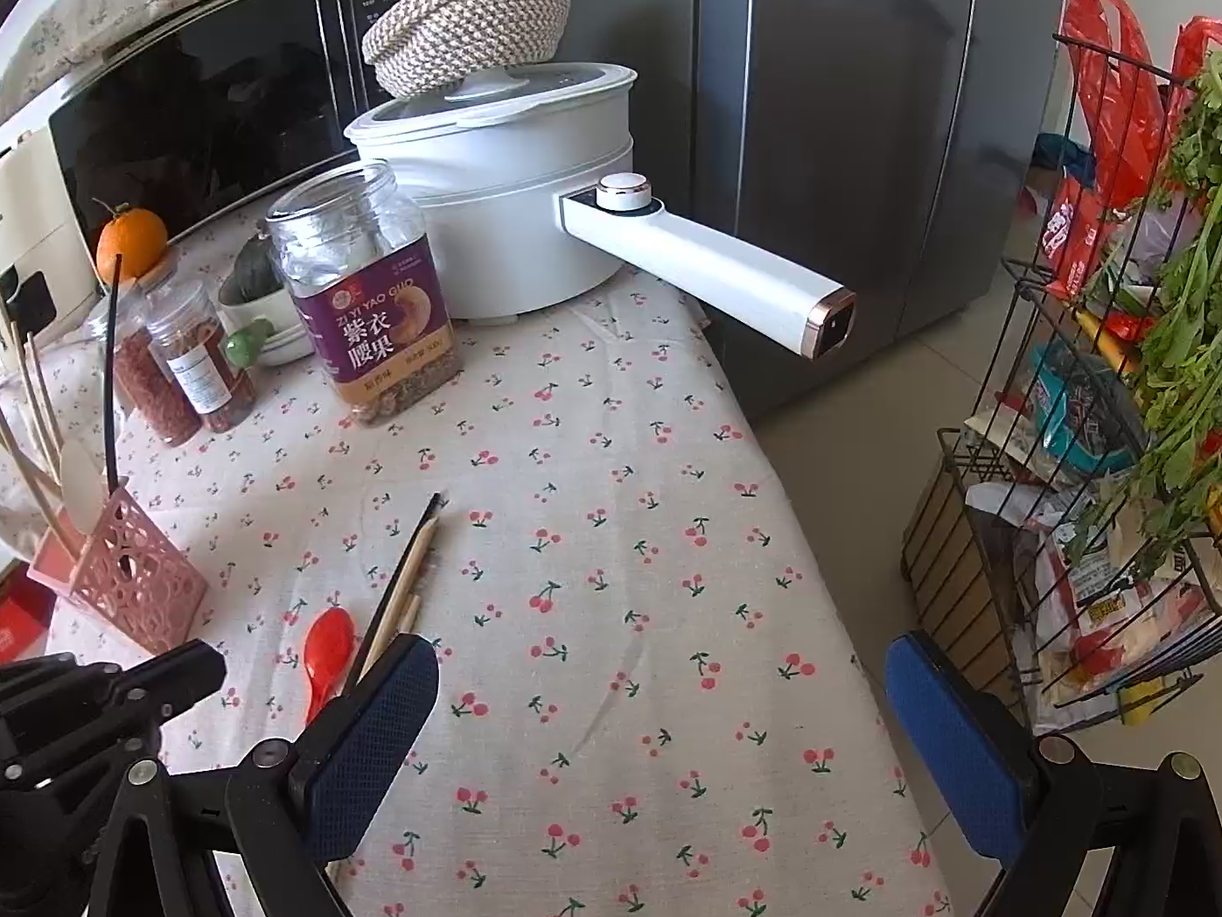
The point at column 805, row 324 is 0.09 m above the table.
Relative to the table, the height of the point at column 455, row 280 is 0.06 m.
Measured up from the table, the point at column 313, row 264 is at 0.13 m.
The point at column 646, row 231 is 0.10 m above the table.
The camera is 0.23 m above the table.
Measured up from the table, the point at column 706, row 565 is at 0.00 m.
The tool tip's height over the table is 0.11 m.
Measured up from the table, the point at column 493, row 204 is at 0.11 m.
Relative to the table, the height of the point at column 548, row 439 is 0.00 m.
